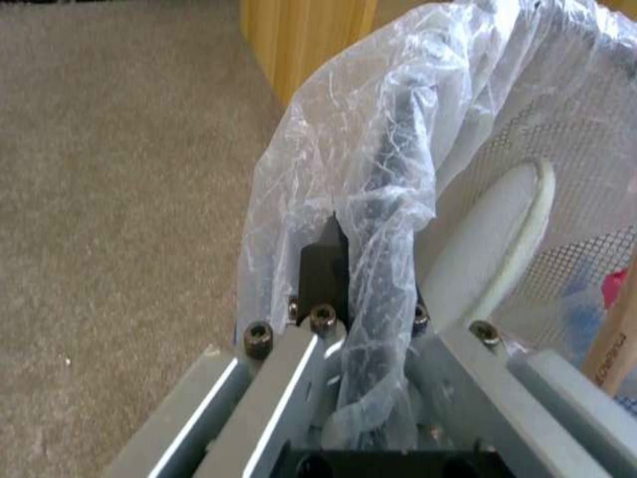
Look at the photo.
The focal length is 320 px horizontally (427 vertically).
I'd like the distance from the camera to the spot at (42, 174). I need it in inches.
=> 17.3
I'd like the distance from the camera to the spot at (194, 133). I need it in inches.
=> 21.4
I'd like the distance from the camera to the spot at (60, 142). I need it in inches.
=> 18.6
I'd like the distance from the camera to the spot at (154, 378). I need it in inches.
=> 13.5
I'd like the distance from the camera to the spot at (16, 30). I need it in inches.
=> 22.6
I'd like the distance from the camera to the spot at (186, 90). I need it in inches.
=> 23.3
